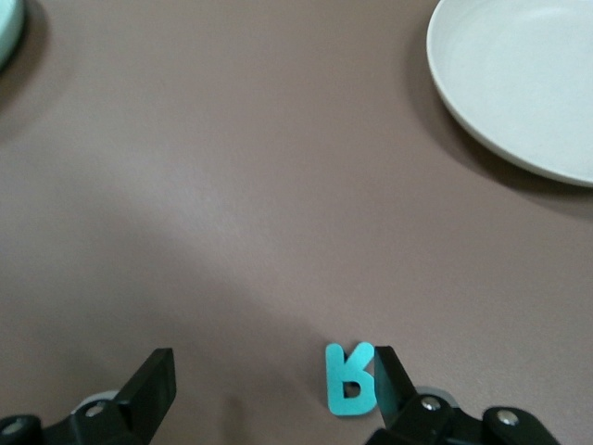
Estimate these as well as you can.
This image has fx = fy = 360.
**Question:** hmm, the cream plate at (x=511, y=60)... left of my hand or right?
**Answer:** right

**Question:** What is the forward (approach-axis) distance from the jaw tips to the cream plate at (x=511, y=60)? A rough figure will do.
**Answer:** around 0.11m

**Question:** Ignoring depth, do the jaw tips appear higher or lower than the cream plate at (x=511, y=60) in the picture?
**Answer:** lower

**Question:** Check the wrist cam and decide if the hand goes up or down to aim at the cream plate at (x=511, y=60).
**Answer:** up

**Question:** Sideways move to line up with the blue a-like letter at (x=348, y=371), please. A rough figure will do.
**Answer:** 0.04m to the right

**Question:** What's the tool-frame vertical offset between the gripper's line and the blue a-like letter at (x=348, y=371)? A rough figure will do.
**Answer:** 0.02m down

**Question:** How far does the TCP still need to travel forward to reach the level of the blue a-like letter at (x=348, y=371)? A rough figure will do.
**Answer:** around 0.02m

